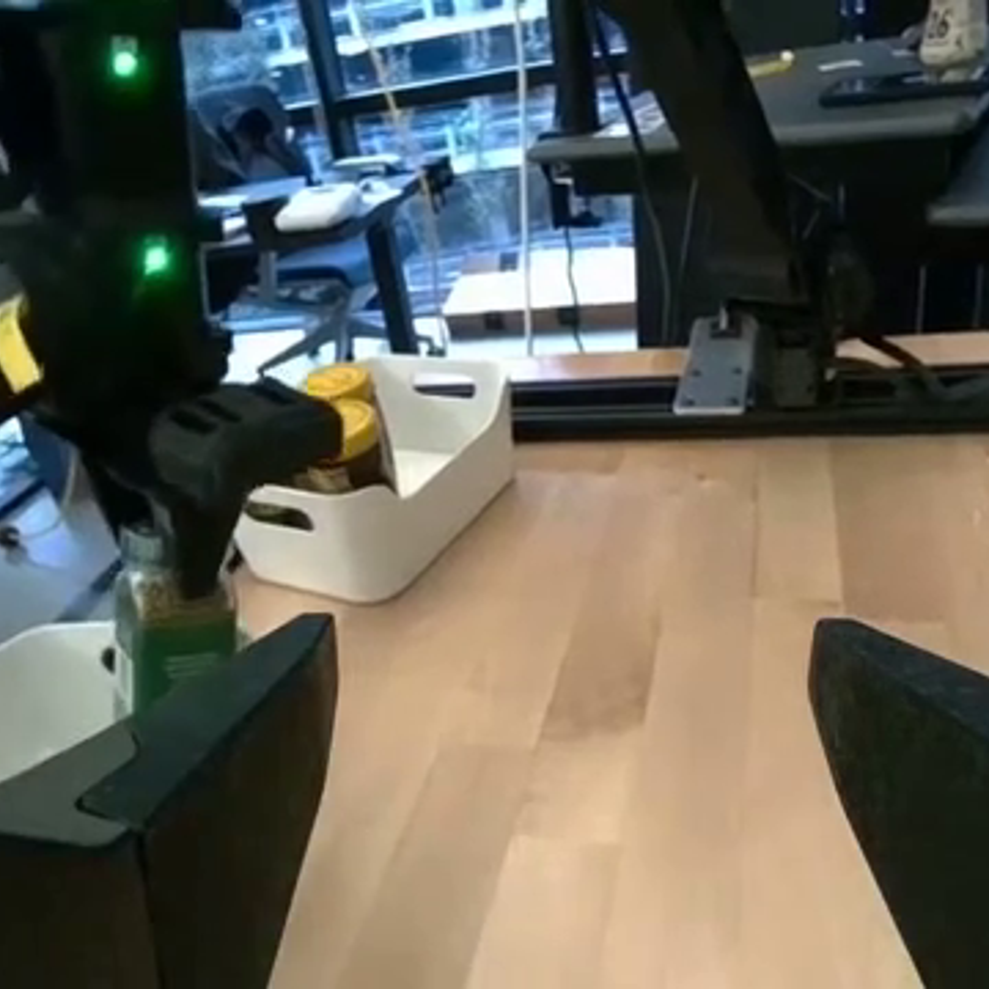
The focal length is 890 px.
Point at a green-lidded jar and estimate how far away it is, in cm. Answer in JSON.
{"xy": [171, 627], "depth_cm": 35.2}
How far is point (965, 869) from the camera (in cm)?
7.6
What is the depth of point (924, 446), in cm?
58.2
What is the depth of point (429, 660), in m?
0.486
